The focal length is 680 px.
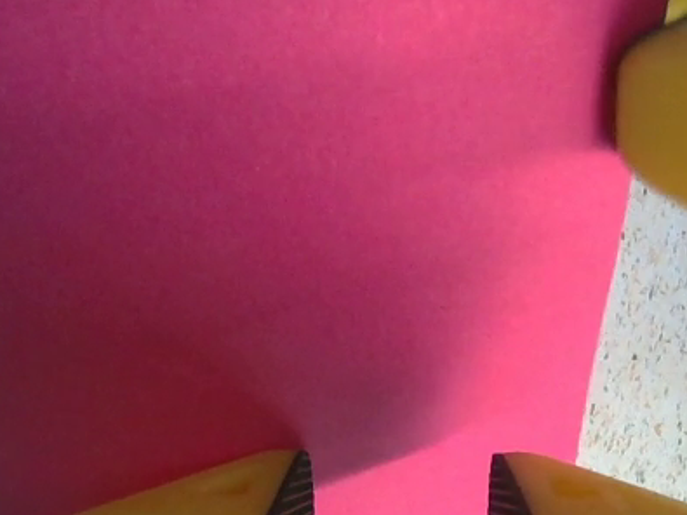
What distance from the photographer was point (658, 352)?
0.712ft

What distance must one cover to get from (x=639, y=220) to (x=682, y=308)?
0.156ft

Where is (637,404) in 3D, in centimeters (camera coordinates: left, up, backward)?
(-9.4, -4.7, -21.2)

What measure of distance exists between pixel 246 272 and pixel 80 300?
0.059 ft

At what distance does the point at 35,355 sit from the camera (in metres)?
0.075

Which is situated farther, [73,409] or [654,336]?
[654,336]

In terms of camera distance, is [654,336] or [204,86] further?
[654,336]

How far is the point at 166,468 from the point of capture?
90 millimetres

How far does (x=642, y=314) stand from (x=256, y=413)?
15.7cm

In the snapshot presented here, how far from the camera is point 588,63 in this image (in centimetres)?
9.0

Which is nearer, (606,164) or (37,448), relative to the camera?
(37,448)

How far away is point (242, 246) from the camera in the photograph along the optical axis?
0.079 m

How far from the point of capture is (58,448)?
0.081 m

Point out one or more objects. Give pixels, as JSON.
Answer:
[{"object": "pink paper", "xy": [235, 115]}]

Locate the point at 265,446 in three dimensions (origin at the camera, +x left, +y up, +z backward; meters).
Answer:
(0.011, -0.026, -0.095)

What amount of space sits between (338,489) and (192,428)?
1.09 inches

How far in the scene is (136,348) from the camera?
0.080 m

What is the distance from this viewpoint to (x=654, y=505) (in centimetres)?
7.0
